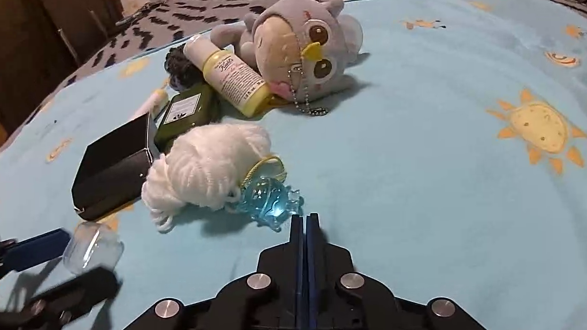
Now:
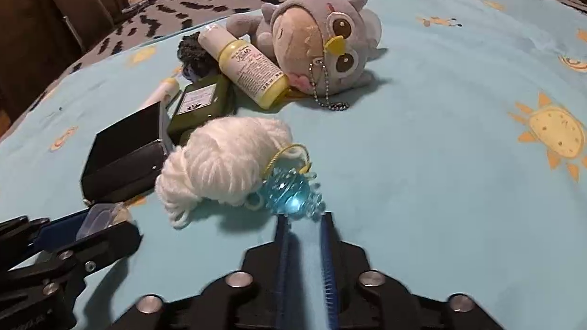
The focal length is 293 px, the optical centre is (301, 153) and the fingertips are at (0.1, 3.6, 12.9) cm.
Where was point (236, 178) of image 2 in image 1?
[214, 181]
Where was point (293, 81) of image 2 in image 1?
[274, 88]
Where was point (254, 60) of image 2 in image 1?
[236, 70]
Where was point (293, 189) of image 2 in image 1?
[273, 194]
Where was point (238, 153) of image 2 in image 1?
[217, 158]
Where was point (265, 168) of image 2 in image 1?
[245, 173]
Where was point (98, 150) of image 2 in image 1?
[88, 161]
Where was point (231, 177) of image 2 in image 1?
[209, 181]
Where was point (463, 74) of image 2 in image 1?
[444, 74]
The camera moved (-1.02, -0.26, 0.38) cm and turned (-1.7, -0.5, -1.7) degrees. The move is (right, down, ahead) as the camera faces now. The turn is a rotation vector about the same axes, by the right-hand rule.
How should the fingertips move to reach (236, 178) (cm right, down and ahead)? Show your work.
Match in image 1: (214, 181)
Lens distortion: too large to triangulate
Depth by eye ≈ 12.4 cm
Right of the camera = (x − centre x) × depth ÷ focal length = (236 − 301) × 12.4 ÷ 293 = -2.8 cm
Down from the camera = (y − centre y) × depth ÷ focal length = (178 − 153) × 12.4 ÷ 293 = 1.1 cm
From the fingertips = (right, down, depth) − fingertips = (-2.8, 1.1, 12.4) − (0.1, 3.6, 12.9) = (-2.9, -2.5, -0.5) cm
Would closing now pinch that exact spot? no
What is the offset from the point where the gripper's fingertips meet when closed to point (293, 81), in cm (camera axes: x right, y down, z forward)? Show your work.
Match in image 1: (274, 88)
Lens distortion: small
Without the rotation = (274, 88) rotated by (1.7, 0.5, 1.7) degrees = (278, 78)
Shift in x = 278 − 293 = -15 px
Pixels from centre = 278 − 301 = -23 px
Depth = (focal length × move right − pixels from centre × move ahead) ÷ shift = (293 × (-1.02) − (-23) × 0.38) ÷ (-15) = (-298.86 − (-8.74)) ÷ (-15) = -290.12 ÷ (-15) = 19.3 cm
Right of the camera ≈ -0.5 cm
Down from the camera ≈ -4.9 cm
From the fingertips = (right, down, depth) − fingertips = (-0.5, -4.9, 19.3) − (0.1, 3.6, 12.9) = (-0.6, -8.5, 6.4) cm
Would closing now pinch that exact spot? no
